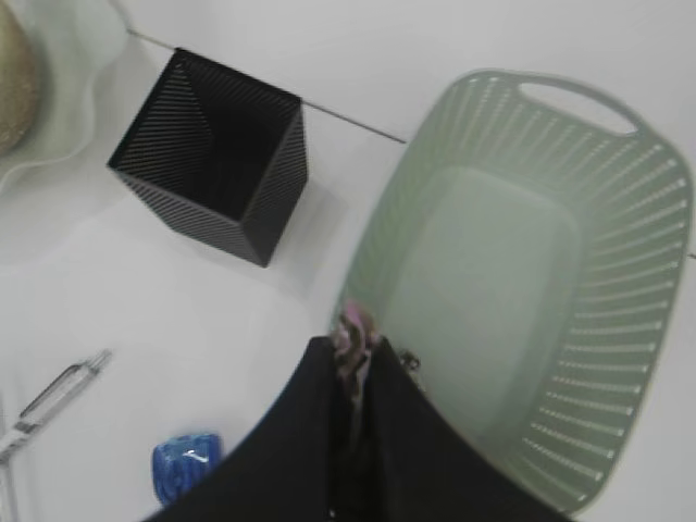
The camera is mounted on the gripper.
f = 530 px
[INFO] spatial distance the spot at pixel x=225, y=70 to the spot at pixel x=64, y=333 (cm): 19.7
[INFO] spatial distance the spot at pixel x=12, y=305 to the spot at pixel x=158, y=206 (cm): 13.3
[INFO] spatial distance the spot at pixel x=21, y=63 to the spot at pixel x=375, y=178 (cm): 24.5
